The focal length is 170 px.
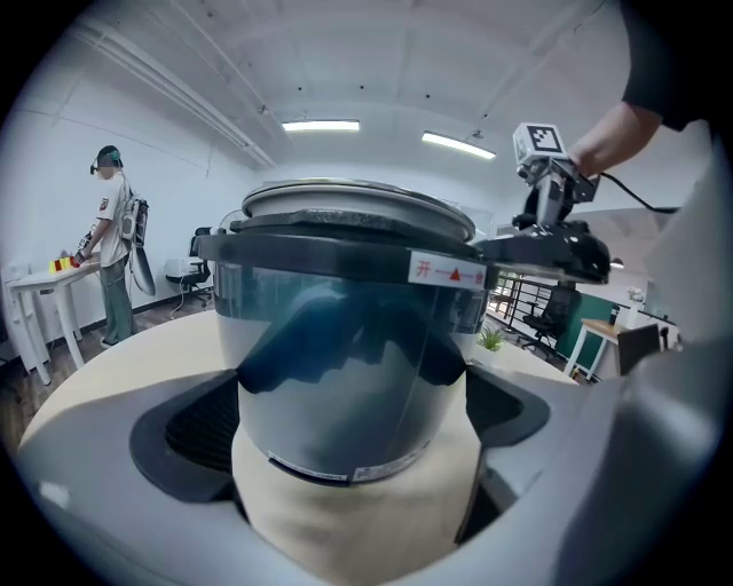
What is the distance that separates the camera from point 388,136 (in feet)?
10.191

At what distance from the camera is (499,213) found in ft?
11.390

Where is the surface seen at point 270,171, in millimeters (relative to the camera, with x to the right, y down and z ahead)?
(-2201, -2871, 3351)

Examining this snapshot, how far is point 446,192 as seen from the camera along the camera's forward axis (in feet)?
11.303

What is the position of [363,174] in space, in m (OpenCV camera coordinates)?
(0.015, -2.584, 3.405)

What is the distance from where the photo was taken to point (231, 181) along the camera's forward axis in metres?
2.623

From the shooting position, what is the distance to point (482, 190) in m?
3.348

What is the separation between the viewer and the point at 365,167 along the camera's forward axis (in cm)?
336.0

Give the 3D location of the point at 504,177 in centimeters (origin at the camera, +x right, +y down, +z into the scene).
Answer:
(357.7, -286.0, 316.0)

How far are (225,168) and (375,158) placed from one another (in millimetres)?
3120

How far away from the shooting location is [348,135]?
3.123m

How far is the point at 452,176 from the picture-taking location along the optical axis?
130.62 inches

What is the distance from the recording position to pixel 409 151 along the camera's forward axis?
3.204 m
